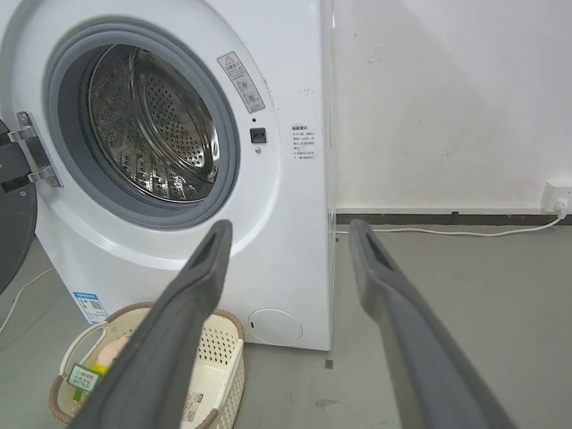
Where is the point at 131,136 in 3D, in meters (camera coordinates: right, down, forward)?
(-0.408, -0.206, 0.758)

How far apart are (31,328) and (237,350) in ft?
2.31

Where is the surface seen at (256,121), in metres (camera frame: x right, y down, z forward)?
(-0.042, -0.131, 0.411)

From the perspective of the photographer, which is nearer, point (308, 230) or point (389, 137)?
point (308, 230)

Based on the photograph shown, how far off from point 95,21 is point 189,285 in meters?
0.48

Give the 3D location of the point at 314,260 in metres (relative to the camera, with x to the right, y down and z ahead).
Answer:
(0.047, 0.076, 0.492)

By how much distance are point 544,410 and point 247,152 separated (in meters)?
0.67

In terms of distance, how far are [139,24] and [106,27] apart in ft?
0.16

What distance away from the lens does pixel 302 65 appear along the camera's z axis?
348mm

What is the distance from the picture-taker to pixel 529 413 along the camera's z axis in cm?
49.5

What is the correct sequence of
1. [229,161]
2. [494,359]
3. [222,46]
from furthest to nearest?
[494,359] → [229,161] → [222,46]

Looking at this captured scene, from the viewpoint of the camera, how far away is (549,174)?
0.85 meters

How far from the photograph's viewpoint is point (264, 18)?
0.33m

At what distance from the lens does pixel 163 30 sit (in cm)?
37.6

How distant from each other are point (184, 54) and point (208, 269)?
0.39 metres

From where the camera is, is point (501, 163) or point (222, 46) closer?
point (222, 46)

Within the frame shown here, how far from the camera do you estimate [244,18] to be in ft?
1.10

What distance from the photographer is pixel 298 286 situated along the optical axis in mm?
529

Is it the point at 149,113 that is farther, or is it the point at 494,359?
the point at 149,113

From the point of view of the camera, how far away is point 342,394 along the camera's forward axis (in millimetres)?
562

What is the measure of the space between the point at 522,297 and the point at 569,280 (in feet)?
0.50

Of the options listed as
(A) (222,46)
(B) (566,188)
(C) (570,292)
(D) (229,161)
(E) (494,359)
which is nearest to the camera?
(A) (222,46)

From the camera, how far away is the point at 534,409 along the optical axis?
500 mm
